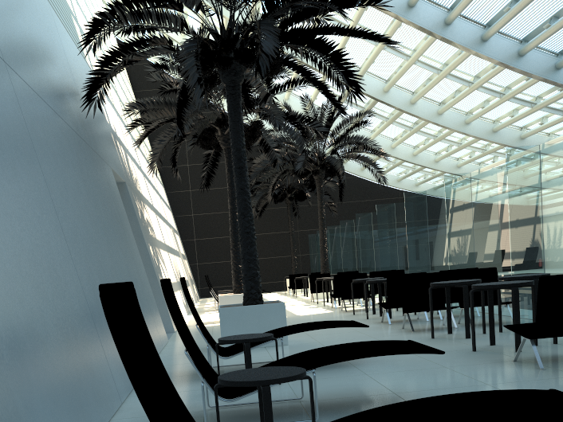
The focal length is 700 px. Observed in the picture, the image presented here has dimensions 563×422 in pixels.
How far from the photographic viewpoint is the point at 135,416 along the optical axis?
5.72m

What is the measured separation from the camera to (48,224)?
5.91 meters

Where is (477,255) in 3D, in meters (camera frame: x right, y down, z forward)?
(3.70, 0.85, 13.43)

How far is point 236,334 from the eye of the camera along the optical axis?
10.2m

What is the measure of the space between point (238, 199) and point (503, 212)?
460 centimetres

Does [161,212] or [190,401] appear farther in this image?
[161,212]

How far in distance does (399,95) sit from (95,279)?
1804 cm

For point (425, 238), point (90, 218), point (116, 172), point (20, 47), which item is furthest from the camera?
point (425, 238)

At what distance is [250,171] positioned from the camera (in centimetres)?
2511

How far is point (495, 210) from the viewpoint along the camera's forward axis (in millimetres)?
12528

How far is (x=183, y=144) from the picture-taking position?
1407 inches

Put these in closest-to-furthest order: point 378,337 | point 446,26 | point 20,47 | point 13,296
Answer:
point 13,296 < point 20,47 < point 378,337 < point 446,26

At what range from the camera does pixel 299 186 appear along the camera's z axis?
33.8 meters

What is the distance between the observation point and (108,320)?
7.73 feet

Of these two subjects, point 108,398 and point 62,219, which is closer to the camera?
point 108,398

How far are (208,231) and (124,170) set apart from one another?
2034 cm

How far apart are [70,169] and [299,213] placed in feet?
92.0

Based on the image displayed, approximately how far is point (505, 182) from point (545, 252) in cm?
176

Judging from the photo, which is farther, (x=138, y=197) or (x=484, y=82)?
(x=484, y=82)

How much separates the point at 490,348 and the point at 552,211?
3.11 m

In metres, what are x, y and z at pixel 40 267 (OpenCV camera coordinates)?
(-1.79, 0.41, 5.11)

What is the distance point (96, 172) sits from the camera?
10442mm

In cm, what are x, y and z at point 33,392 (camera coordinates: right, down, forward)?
(-145, 105, 390)
